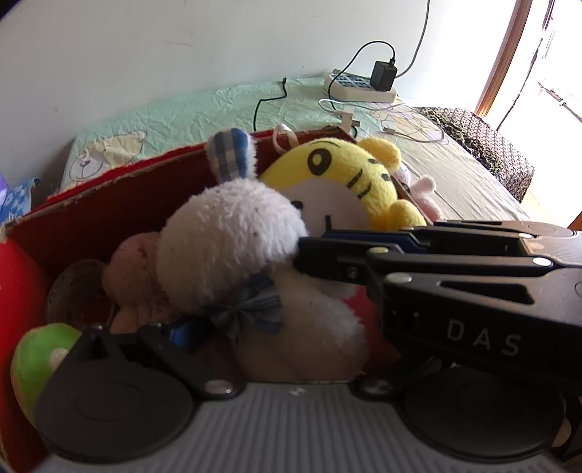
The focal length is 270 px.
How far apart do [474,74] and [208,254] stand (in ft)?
4.683

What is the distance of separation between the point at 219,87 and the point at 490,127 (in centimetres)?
122.4

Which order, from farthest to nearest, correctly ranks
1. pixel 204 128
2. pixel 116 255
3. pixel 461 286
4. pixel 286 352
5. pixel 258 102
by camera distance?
pixel 258 102, pixel 204 128, pixel 116 255, pixel 286 352, pixel 461 286

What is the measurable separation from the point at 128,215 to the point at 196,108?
379 millimetres

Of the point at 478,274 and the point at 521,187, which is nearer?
the point at 478,274

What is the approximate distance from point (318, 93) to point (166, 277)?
57.6 cm

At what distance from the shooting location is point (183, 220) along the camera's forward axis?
0.105 meters

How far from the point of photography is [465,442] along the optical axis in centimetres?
3.5

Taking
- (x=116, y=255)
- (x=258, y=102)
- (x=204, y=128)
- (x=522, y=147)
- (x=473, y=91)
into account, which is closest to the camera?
(x=116, y=255)

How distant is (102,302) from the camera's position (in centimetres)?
20.7

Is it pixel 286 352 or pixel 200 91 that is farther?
pixel 200 91

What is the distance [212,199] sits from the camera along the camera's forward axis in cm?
10.8

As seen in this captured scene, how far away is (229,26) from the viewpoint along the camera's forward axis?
0.415 m

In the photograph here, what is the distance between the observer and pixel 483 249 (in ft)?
0.349

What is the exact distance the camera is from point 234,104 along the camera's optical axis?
0.480 meters

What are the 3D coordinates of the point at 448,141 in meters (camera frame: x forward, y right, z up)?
(0.507, 0.329, 0.224)

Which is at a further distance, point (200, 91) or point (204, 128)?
point (200, 91)

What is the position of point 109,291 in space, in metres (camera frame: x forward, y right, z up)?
(0.147, -0.128, -0.033)

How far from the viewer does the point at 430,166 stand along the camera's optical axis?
0.435 meters

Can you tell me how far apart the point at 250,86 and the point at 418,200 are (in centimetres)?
47.2

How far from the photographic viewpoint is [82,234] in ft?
0.532

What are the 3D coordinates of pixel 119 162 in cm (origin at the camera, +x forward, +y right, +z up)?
(34.6, -28.4, 12.6)
